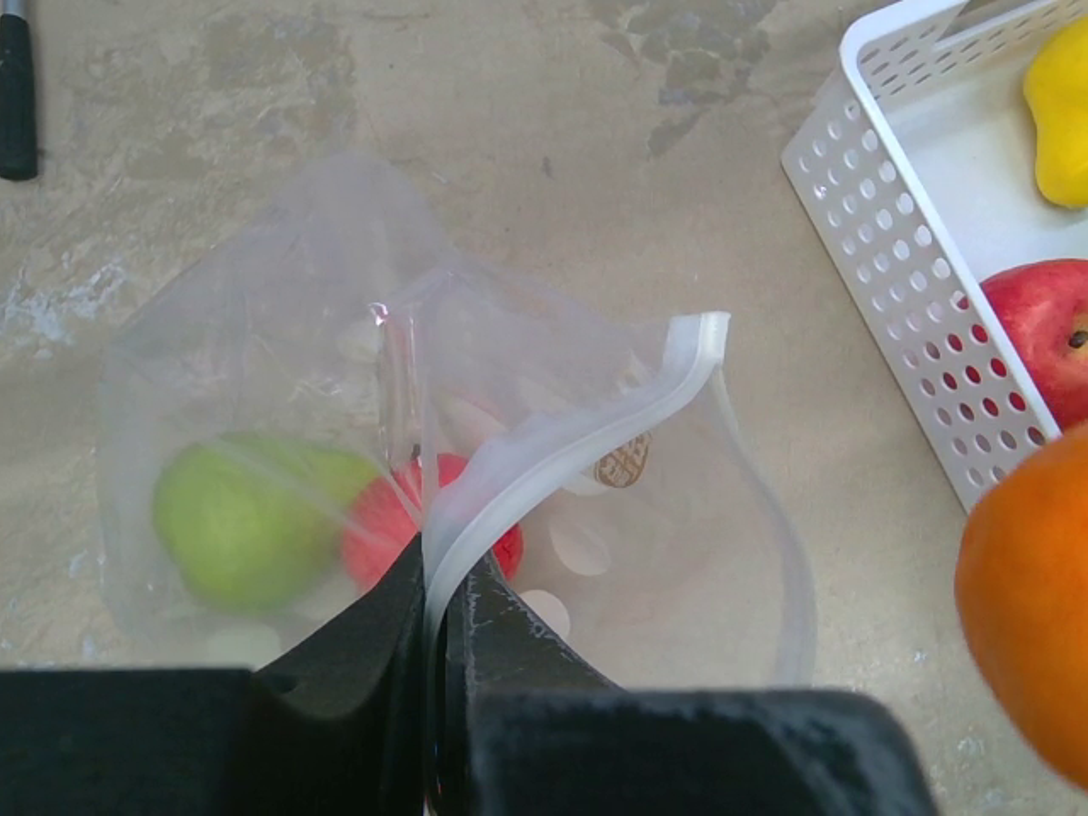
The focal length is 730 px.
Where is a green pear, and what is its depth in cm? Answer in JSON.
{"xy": [255, 492], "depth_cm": 27.1}
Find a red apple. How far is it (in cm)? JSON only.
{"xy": [1076, 313], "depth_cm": 29.1}
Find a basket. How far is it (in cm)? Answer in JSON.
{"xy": [883, 140], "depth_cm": 28.0}
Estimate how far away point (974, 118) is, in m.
0.370
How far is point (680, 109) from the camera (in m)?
0.369
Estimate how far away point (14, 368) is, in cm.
33.7
